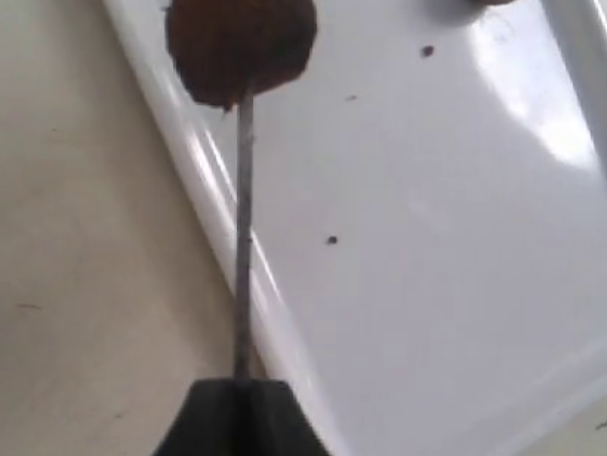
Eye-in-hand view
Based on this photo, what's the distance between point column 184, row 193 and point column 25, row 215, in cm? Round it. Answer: 5 centimetres.
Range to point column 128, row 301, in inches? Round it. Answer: 9 inches.
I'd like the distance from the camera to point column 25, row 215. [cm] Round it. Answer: 23 centimetres.
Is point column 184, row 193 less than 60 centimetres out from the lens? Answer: Yes.
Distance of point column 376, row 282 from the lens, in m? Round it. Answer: 0.28 metres.
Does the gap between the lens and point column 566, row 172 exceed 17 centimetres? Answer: Yes.
